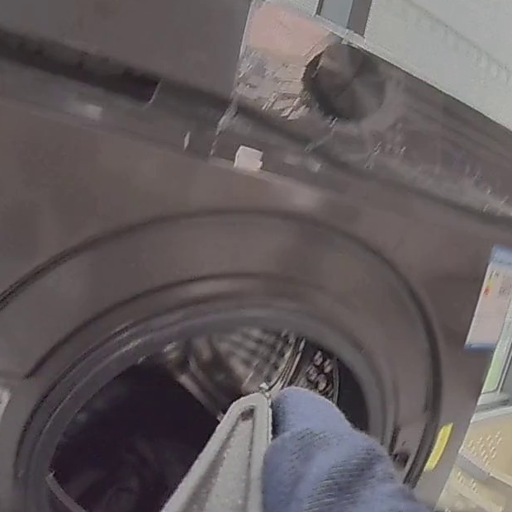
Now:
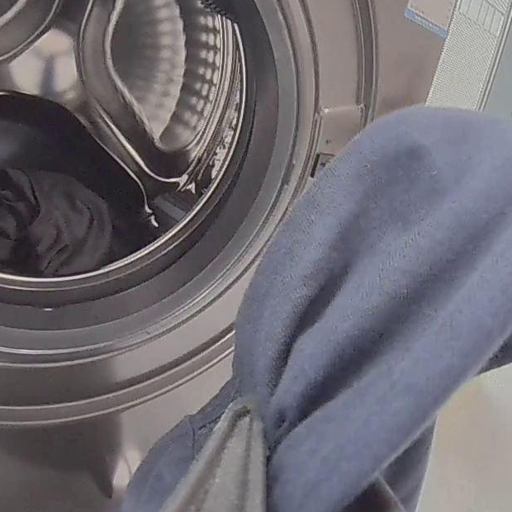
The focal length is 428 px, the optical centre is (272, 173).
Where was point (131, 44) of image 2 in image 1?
hidden
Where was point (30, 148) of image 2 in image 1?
[137, 401]
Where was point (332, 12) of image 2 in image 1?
[408, 360]
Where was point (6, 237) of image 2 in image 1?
[132, 493]
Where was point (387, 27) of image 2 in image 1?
[449, 358]
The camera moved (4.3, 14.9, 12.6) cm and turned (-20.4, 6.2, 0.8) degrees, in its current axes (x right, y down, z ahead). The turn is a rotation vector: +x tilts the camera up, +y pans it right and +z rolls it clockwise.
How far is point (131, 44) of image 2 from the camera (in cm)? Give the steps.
Same point in image 1: hidden, so can't triangulate
Depth by eye ~ 51.1 cm
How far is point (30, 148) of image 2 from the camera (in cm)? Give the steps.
Same point in image 1: (137, 401)
Lens distortion: too large to triangulate
Depth by eye ~ 47.9 cm
